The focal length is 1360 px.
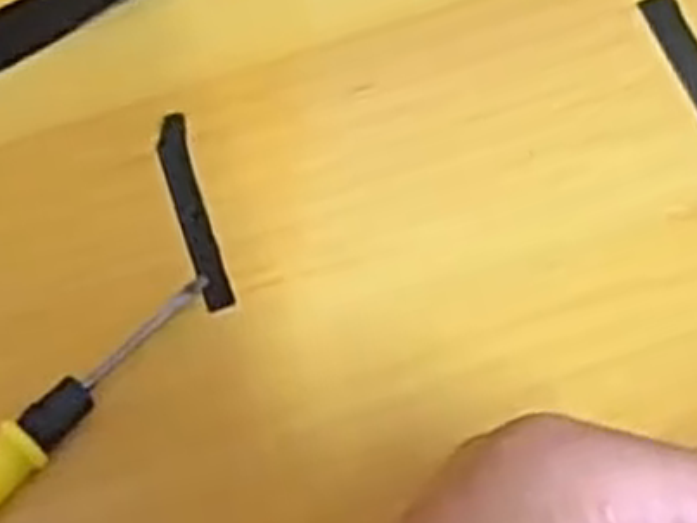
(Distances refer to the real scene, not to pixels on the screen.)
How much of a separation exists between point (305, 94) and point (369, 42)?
0.026m

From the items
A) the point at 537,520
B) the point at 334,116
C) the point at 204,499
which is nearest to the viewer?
the point at 537,520

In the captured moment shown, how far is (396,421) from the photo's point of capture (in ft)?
1.232

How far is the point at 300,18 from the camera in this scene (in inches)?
16.16

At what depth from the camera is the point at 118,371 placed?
1.213ft

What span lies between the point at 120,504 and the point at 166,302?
0.188 ft

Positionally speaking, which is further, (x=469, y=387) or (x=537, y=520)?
(x=469, y=387)

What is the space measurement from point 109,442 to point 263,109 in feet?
0.354

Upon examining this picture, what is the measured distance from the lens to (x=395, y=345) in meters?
0.381

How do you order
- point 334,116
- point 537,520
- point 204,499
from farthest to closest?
point 334,116, point 204,499, point 537,520

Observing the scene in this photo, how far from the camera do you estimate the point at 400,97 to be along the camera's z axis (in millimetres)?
406

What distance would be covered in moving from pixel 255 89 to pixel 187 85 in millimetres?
20

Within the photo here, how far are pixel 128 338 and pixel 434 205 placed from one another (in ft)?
0.316

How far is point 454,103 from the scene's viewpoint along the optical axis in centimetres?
40.7

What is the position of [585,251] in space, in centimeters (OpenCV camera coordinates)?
(6.8, -0.3, 39.3)

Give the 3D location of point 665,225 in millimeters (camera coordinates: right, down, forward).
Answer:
(91, -10, 395)

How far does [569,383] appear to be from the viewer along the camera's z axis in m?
0.383

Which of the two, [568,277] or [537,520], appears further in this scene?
[568,277]

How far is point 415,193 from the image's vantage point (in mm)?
397

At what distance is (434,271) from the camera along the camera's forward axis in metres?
0.389

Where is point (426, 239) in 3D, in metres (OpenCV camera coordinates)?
(0.022, -0.006, 0.392)

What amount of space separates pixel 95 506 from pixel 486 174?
0.147 m

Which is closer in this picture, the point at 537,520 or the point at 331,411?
the point at 537,520
